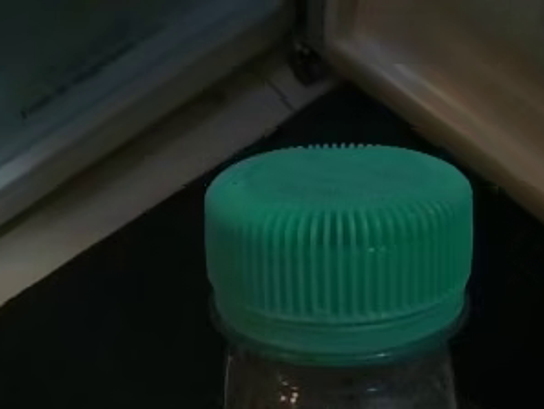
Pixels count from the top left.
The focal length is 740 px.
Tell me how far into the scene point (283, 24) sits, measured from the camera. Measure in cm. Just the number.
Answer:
84.5
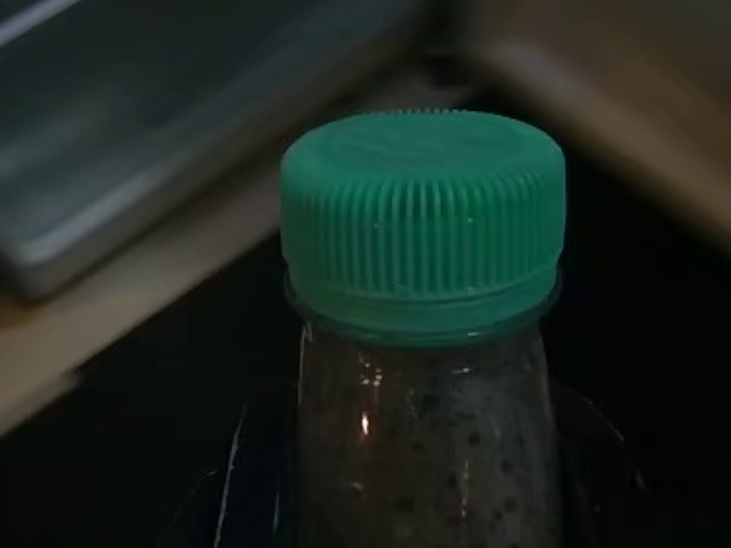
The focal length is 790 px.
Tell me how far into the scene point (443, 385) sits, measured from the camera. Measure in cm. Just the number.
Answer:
7.5
